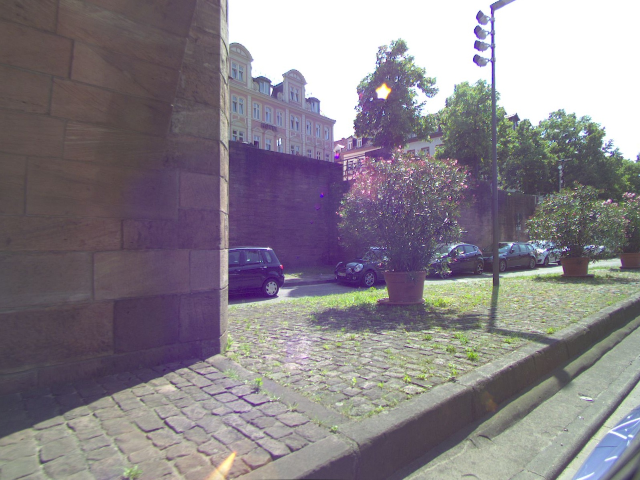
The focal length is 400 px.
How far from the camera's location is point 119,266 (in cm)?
308

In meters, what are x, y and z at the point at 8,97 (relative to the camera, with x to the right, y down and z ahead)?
(-1.94, -0.85, 2.38)

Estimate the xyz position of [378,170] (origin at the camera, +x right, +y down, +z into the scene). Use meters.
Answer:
(1.07, -1.22, 7.30)

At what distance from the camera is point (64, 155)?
2.73 meters

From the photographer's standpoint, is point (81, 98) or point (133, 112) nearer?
point (81, 98)

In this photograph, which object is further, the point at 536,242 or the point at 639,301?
the point at 536,242

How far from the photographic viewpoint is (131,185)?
311cm

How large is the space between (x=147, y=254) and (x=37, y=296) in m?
0.81

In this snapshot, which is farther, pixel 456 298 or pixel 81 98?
pixel 456 298

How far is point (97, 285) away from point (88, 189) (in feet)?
2.34

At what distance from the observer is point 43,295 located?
275 cm

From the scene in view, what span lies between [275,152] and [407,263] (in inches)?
540

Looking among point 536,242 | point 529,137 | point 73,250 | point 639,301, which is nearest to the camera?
point 73,250

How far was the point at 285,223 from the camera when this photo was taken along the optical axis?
63.9ft

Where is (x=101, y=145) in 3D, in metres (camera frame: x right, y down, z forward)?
(-1.61, -0.67, 2.84)

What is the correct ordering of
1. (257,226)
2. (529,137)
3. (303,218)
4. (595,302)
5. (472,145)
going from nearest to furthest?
1. (595,302)
2. (257,226)
3. (303,218)
4. (472,145)
5. (529,137)

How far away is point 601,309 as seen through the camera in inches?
243

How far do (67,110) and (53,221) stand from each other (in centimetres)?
77

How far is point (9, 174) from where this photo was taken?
2.56m

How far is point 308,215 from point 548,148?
27.6 metres

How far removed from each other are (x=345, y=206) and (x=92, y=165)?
504cm

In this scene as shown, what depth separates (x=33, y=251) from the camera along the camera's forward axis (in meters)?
2.70

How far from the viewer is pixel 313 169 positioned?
2074 cm
